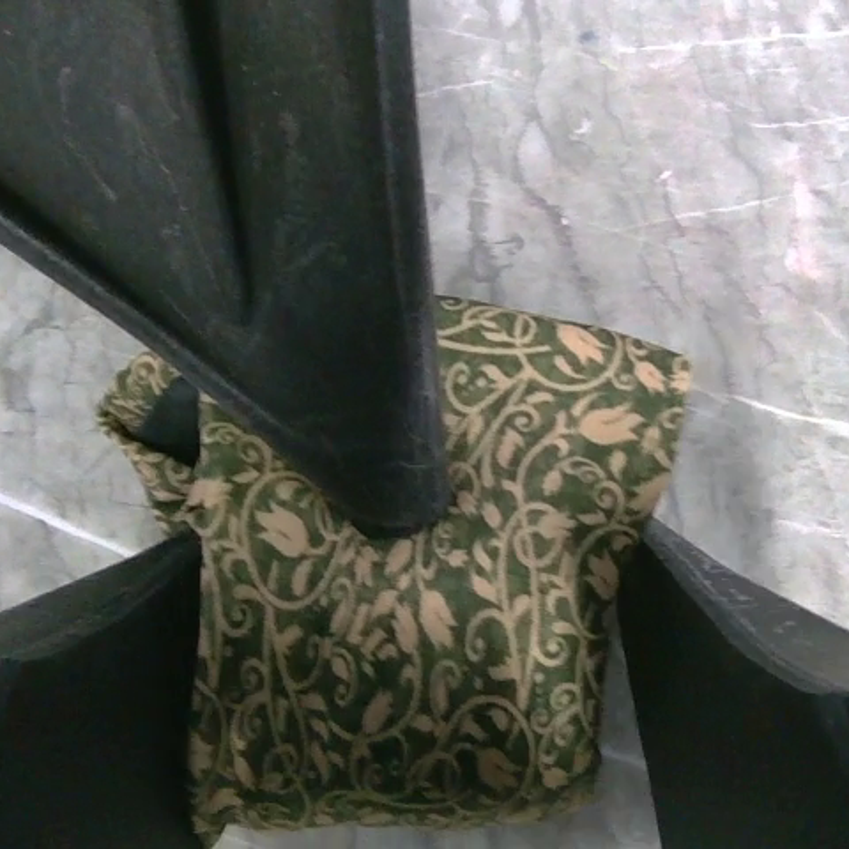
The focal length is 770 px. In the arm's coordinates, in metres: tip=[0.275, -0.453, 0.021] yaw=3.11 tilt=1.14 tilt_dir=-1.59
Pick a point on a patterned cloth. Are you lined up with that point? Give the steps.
Patterned cloth: pixel (398, 688)
Where the gripper would land, going straight down: (440, 518)
Gap right in the image ≈ -0.002 m
Gap up in the image ≈ -0.028 m
Image right, in the arm's axes = (cos(yaw), sin(yaw)) = (cos(3.11), sin(3.11)) = (-1.000, 0.032)
Image up, in the arm's axes = (-sin(yaw), cos(yaw)) = (-0.032, -1.000)
Move = gap right · image right + gap up · image up = -0.002 · (-1.000, 0.032) + (-0.028) · (-0.032, -1.000) = (0.003, 0.028) m
Goal = tip + move = (0.275, -0.453) + (0.003, 0.028) = (0.278, -0.425) m
Length of the move = √(0.003² + 0.028²) = 0.028 m
Lined up (within 0.02 m)? 0.028 ≥ 0.02, so no
